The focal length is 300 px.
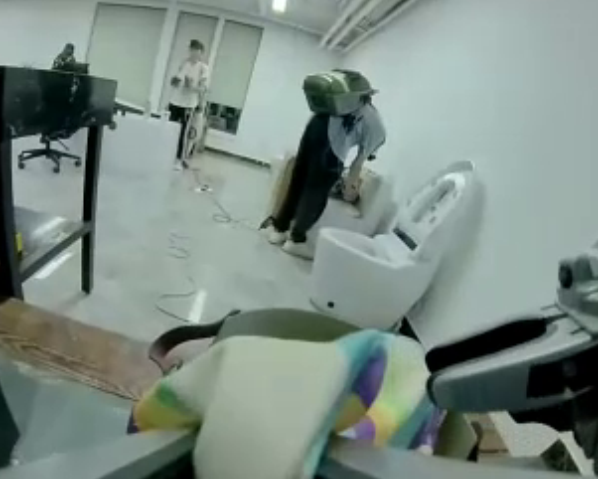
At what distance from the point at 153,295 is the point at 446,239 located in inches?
56.79

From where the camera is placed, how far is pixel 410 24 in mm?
2760

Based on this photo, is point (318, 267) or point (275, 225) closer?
point (318, 267)

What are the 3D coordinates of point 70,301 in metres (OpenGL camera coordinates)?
(-0.909, -0.235, -0.965)

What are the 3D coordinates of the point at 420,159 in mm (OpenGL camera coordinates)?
(871, 569, -2146)

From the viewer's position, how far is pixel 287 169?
2.55 meters

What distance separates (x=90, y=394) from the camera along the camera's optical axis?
43.4 cm

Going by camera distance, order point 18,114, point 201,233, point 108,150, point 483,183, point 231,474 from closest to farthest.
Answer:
point 231,474 → point 18,114 → point 483,183 → point 201,233 → point 108,150

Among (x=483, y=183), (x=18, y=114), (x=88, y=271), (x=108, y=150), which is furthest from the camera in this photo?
(x=108, y=150)

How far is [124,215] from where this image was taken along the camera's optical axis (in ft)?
6.05

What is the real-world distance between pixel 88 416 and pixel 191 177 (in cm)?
316.3

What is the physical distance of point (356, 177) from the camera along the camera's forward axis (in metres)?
2.34

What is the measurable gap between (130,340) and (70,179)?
2312 millimetres

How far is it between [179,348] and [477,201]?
5.312 ft

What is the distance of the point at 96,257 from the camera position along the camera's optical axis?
1.30m

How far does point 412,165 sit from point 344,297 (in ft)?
3.99

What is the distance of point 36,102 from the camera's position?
18.40 inches

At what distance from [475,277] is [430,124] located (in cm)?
124.6

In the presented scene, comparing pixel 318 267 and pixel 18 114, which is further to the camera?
pixel 318 267

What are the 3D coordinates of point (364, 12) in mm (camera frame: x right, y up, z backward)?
(890, 2726, -3301)

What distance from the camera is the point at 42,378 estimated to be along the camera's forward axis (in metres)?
0.41

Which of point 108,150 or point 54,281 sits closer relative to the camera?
point 54,281

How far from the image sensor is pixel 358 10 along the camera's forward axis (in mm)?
3334
